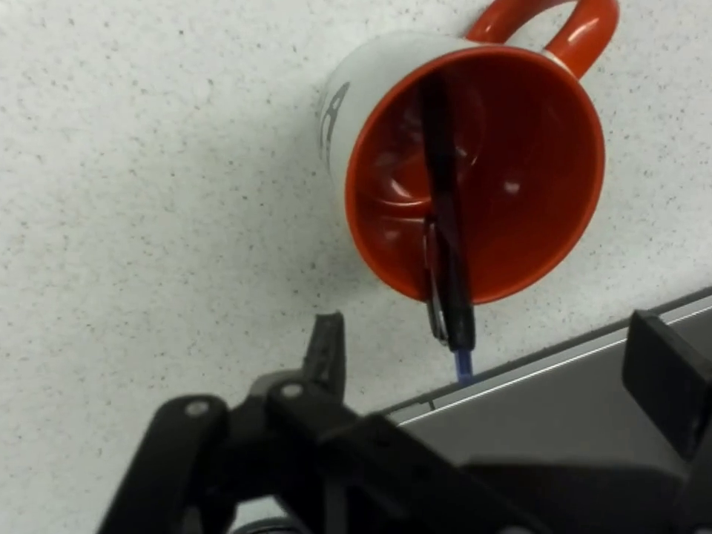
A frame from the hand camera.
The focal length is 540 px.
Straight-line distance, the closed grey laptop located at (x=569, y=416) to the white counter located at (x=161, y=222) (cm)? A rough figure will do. Around 26 cm.
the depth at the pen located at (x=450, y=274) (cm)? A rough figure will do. Around 17 cm.
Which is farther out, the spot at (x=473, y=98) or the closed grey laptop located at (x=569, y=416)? The closed grey laptop located at (x=569, y=416).
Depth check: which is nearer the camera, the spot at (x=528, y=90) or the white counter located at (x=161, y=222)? The spot at (x=528, y=90).
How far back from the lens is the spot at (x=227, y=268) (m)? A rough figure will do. Around 0.27 m.
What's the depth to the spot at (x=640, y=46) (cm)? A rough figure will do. Around 25 cm.
